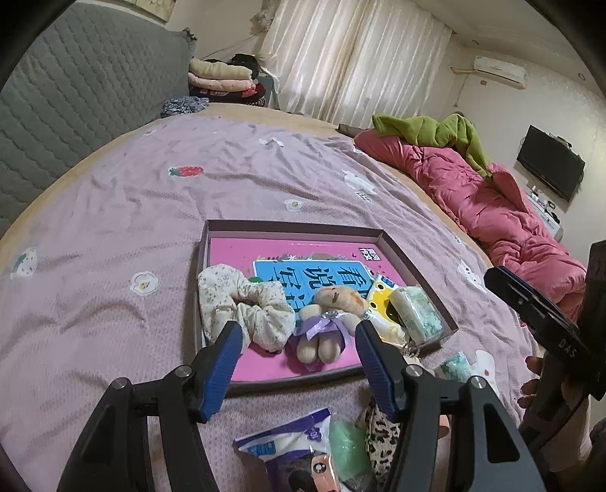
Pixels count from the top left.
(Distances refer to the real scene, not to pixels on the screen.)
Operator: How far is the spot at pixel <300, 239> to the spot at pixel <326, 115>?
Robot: 266.0 cm.
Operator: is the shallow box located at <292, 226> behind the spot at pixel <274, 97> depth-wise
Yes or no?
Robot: No.
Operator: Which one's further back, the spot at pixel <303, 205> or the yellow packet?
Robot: The spot at pixel <303, 205>.
